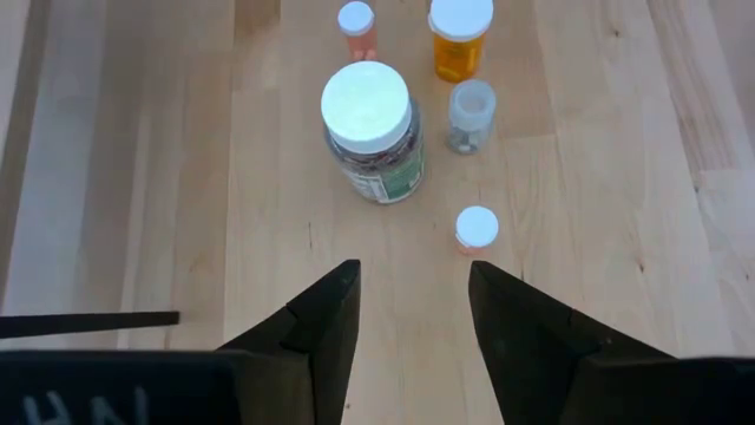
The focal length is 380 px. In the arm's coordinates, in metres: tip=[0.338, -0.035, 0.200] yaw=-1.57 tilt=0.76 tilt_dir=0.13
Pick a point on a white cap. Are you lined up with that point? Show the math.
White cap: pixel (366, 106)
Going straight down, the gripper lands at: (427, 341)
Gap right in the picture ~ -0.026 m
Gap up in the picture ~ 0.113 m
Picture right, in the arm's axes = (cos(yaw), sin(yaw)) = (cos(-1.57), sin(-1.57)) = (0.001, -1.000)
Picture up, in the arm's axes = (-sin(yaw), cos(yaw)) = (1.000, 0.001)
Move = gap right * picture right + gap up * picture up = -0.026 * (0.001, -1.000) + 0.113 * (1.000, 0.001) = (0.113, 0.026) m
Goal = tip + move = (0.338, -0.035) + (0.113, 0.026) = (0.451, -0.009) m
Length of the move = sqrt(0.113**2 + 0.026**2) = 0.116 m
Lined up (within 0.02 m)? 0.116 >= 0.02, so no
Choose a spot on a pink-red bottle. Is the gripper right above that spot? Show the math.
Pink-red bottle: pixel (358, 18)
Going straight down, the gripper lands at: (427, 341)
Gap right in the picture ~ -0.039 m
Gap up in the picture ~ 0.224 m
Picture right, in the arm's axes = (cos(yaw), sin(yaw)) = (cos(-1.57), sin(-1.57)) = (0.001, -1.000)
Picture up, in the arm's axes = (-sin(yaw), cos(yaw)) = (1.000, 0.001)
Move = gap right * picture right + gap up * picture up = -0.039 * (0.001, -1.000) + 0.224 * (1.000, 0.001) = (0.224, 0.039) m
Goal = tip + move = (0.338, -0.035) + (0.224, 0.039) = (0.562, 0.004) m
Length of the move = sqrt(0.224**2 + 0.039**2) = 0.227 m
Lined up (within 0.02 m)? 0.227 >= 0.02, so no
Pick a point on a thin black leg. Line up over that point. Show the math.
Thin black leg: pixel (19, 326)
Going straight down, the gripper lands at: (427, 341)
Gap right in the picture ~ -0.200 m
Gap up in the picture ~ -0.001 m
Picture right, in the arm's axes = (cos(yaw), sin(yaw)) = (cos(-1.57), sin(-1.57)) = (0.001, -1.000)
Picture up, in the arm's axes = (-sin(yaw), cos(yaw)) = (1.000, 0.001)
Move = gap right * picture right + gap up * picture up = -0.200 * (0.001, -1.000) + (-0.001) * (1.000, 0.001) = (-0.001, 0.200) m
Goal = tip + move = (0.338, -0.035) + (-0.001, 0.200) = (0.337, 0.165) m
Length of the move = sqrt((-0.001)**2 + 0.200**2) = 0.200 m
Already lined up (within 0.02 m)? 0.200 >= 0.02, so no
